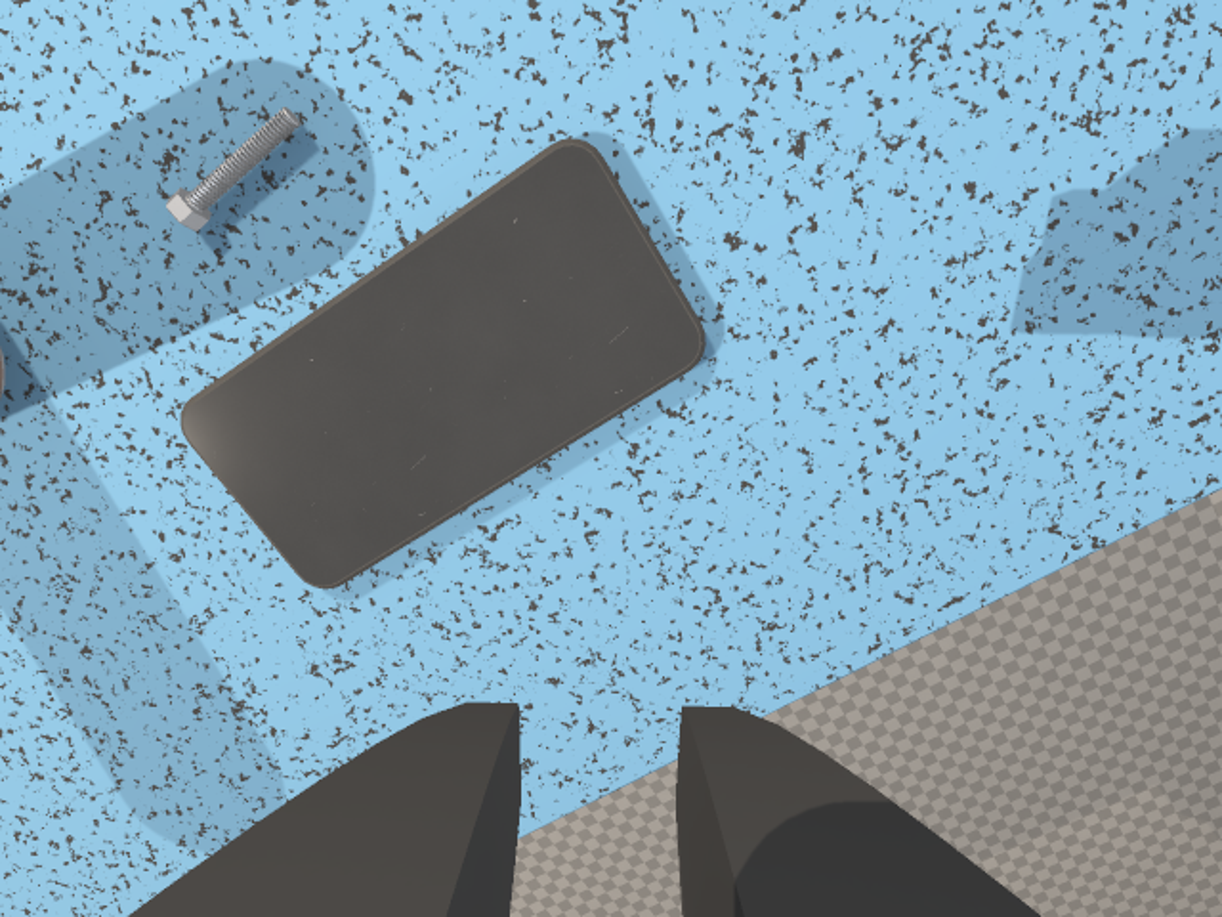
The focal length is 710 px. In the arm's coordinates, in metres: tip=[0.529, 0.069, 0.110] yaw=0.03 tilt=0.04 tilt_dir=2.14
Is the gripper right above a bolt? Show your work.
Bolt: at (230, 172)
Going straight down, the gripper lands at: (613, 460)
Error right in the image ≈ -0.106 m
Error up in the image ≈ 0.081 m
Image right, in the arm's axes = (cos(yaw), sin(yaw)) = (cos(0.03), sin(0.03)) = (1.000, 0.030)
Image up, in the arm's axes = (-sin(yaw), cos(yaw)) = (-0.030, 1.000)
Move = error right * image right + error up * image up = -0.106 * (1.000, 0.030) + 0.081 * (-0.030, 1.000) = (-0.108, 0.078) m
Target = tip + move = (0.529, 0.069) + (-0.108, 0.078) = (0.421, 0.147) m
Length of the move = sqrt((-0.108)^2 + 0.078^2) = 0.133 m
Lined up (within 0.02 m)? 0.133 >= 0.02, so no
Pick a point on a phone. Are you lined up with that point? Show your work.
Phone: at (449, 369)
Going straight down, the gripper lands at: (613, 460)
Error right in the image ≈ -0.048 m
Error up in the image ≈ 0.029 m
Image right, in the arm's axes = (cos(yaw), sin(yaw)) = (cos(0.03), sin(0.03)) = (1.000, 0.030)
Image up, in the arm's axes = (-sin(yaw), cos(yaw)) = (-0.030, 1.000)
Move = error right * image right + error up * image up = -0.048 * (1.000, 0.030) + 0.029 * (-0.030, 1.000) = (-0.049, 0.028) m
Target = tip + move = (0.529, 0.069) + (-0.049, 0.028) = (0.480, 0.097) m
Length of the move = sqrt((-0.049)^2 + 0.028^2) = 0.056 m
Lined up (within 0.02 m)? 0.056 >= 0.02, so no
